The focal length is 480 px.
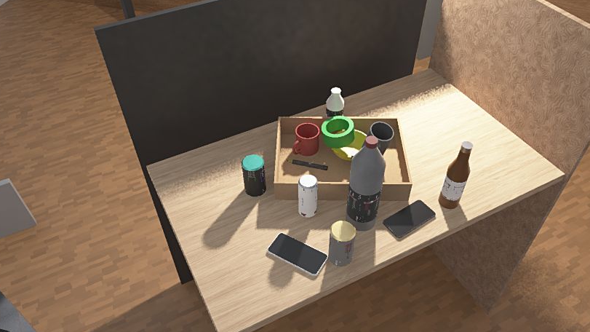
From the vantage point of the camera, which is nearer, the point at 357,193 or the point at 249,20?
the point at 357,193

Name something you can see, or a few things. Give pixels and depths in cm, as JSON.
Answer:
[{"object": "bottle", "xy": [365, 186], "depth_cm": 122.9}, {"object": "phone", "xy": [409, 218], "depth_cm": 138.5}, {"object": "marker", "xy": [308, 164], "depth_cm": 153.1}, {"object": "mug", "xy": [306, 144], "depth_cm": 153.9}]

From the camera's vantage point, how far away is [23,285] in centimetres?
227.6

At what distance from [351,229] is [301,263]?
0.568ft

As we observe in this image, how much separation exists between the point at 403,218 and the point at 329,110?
0.444m

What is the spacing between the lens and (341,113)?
5.288 feet

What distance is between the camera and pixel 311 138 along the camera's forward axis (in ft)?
4.998

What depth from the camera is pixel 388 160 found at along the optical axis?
155.8cm

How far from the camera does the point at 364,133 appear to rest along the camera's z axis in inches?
64.70

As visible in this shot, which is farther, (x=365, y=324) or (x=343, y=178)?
(x=365, y=324)

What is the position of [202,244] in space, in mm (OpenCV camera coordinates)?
(-258, 218, 1340)

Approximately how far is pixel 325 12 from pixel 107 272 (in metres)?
1.601

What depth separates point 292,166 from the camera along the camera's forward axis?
5.066ft

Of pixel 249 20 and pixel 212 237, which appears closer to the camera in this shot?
pixel 212 237

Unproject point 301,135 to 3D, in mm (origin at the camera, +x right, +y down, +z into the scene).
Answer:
(22, -101, 1604)

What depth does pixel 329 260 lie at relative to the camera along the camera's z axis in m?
1.291

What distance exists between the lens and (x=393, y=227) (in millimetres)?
1364

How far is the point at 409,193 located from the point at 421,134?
0.315 m
